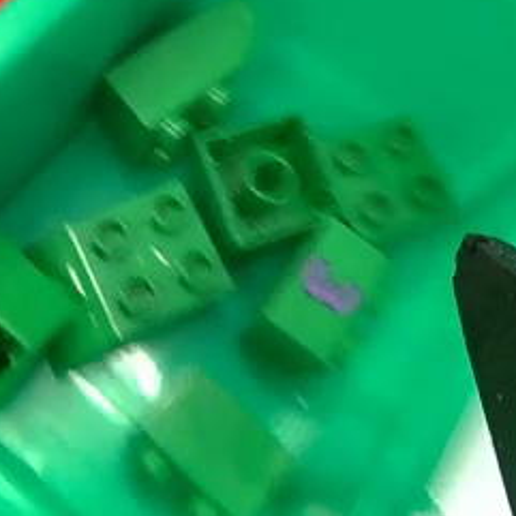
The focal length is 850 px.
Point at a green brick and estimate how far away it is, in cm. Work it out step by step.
Pixel: (142, 266)
Edges: (92, 218), (147, 334)
Apparent size = sqrt((147 - 92)^2 + (334 - 218)^2) = 128 px
Actual size ≈ 3.2 cm
Depth = focal length * actual size / apparent size = 850 * 3.2 / 128 = 21.2 cm
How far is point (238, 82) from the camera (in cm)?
25.9
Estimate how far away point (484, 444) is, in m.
0.24
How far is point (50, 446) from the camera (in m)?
0.22
